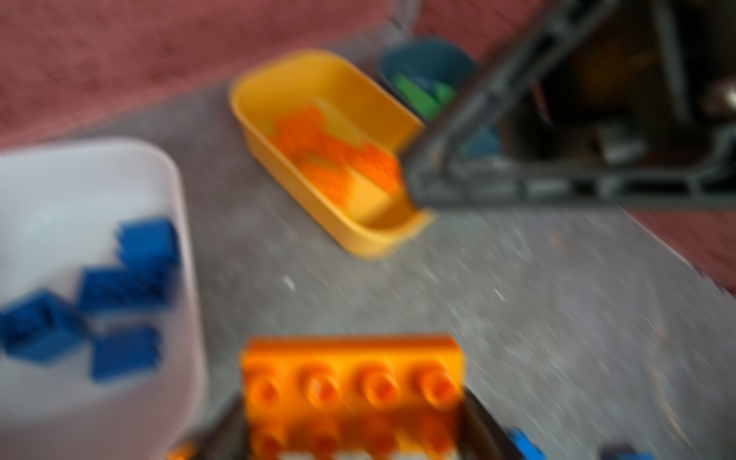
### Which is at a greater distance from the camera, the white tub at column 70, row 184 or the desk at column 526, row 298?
The desk lies farther out.

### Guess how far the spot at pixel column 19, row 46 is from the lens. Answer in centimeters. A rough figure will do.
The spot at pixel column 19, row 46 sits about 27 cm away.

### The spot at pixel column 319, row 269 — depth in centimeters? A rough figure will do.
Somewhere near 31 cm.

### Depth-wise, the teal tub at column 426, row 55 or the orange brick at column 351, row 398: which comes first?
Pretty sure it's the orange brick.

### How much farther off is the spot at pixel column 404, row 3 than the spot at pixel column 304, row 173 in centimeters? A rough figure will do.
About 27 cm further away.

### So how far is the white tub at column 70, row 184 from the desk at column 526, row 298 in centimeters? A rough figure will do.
47 cm

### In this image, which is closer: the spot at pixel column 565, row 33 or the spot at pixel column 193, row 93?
The spot at pixel column 565, row 33 is the nearer one.

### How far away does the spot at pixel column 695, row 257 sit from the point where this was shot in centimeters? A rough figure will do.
About 50 cm from the camera.

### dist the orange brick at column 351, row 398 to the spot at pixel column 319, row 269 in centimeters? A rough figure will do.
Looks like 23 cm.

